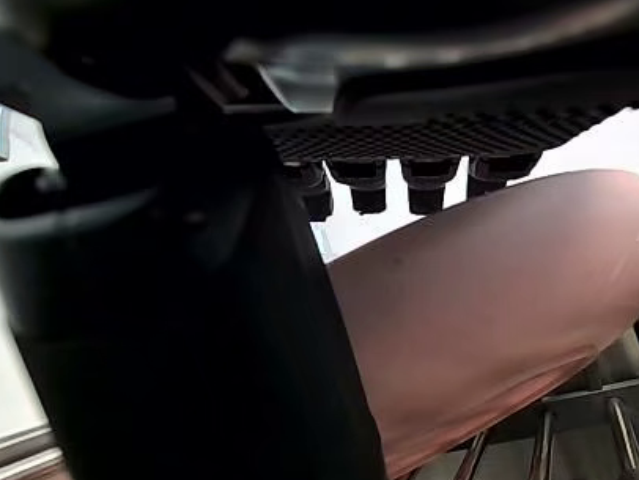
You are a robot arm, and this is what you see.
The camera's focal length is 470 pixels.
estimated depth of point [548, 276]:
9 cm.
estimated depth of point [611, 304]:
9 cm.
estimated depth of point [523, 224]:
9 cm.
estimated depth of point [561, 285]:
9 cm.
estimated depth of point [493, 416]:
9 cm.
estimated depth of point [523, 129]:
6 cm.
